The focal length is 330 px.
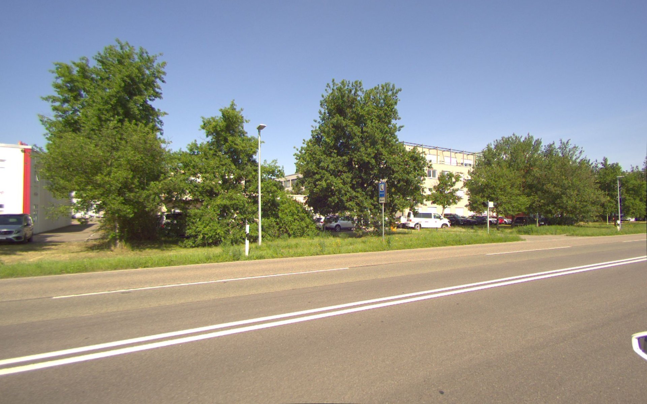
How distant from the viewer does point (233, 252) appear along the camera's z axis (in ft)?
35.1

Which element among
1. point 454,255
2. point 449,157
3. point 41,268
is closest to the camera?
point 41,268

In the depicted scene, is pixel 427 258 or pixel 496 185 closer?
pixel 427 258

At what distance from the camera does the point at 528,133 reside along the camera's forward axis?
1737 inches

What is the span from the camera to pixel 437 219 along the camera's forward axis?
1451 inches

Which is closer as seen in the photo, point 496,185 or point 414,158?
point 414,158

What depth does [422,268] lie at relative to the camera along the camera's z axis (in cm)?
824

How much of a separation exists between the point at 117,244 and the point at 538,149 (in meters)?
45.1

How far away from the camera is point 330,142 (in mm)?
21959

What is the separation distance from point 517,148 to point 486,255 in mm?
36579

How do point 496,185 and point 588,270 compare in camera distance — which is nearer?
point 588,270

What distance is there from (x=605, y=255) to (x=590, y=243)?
4746mm

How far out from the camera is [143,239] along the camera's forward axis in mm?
20236

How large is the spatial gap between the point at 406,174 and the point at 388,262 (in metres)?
13.4

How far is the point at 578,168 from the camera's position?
3678 centimetres

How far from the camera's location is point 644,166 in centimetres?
5398

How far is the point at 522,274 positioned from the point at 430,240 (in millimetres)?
8111

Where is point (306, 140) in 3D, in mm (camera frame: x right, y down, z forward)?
(-1492, -4596, 24905)

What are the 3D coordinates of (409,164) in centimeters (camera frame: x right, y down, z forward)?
(541, -253, 2154)

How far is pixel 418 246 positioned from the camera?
544 inches

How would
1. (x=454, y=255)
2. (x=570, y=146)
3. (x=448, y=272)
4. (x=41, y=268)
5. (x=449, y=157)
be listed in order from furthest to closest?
(x=449, y=157) → (x=570, y=146) → (x=454, y=255) → (x=41, y=268) → (x=448, y=272)

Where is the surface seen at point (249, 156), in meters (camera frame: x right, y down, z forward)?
(-5.37, -3.29, 23.35)

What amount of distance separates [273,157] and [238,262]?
13897mm
